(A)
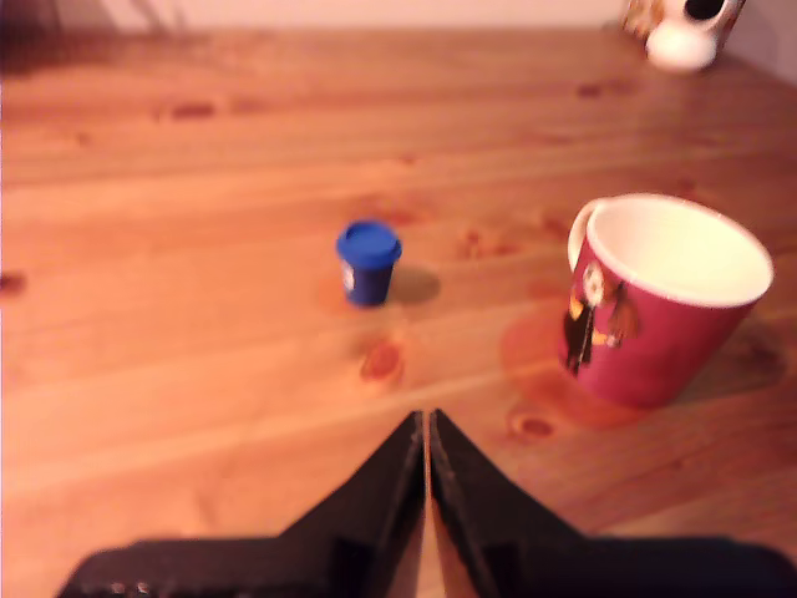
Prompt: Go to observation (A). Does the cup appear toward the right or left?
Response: right

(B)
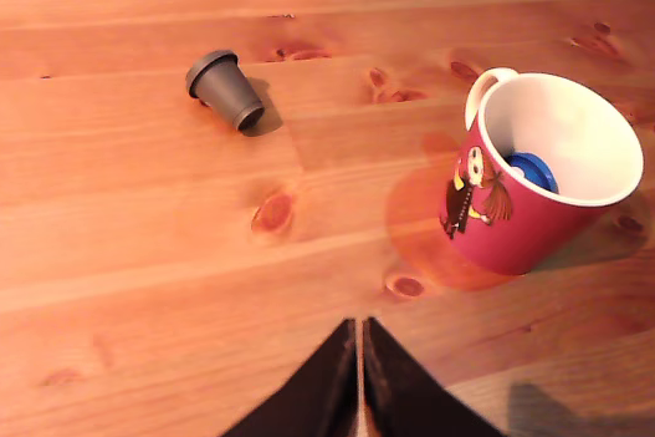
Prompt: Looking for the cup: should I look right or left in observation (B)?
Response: right

